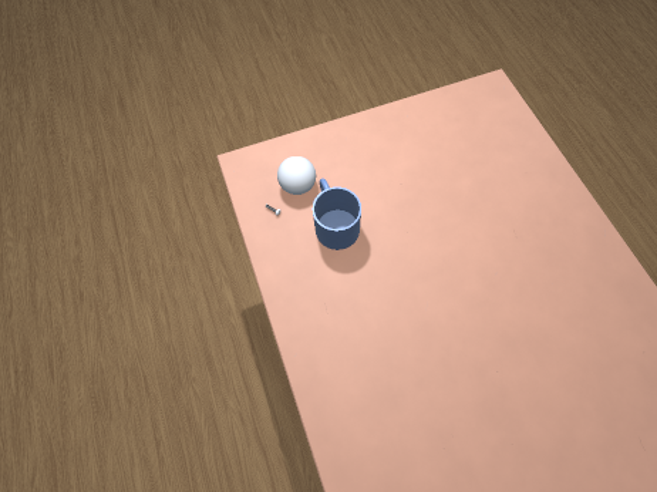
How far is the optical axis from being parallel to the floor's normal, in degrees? 22
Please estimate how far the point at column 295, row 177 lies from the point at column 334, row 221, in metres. 0.102
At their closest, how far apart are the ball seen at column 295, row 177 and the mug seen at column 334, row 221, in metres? 0.012
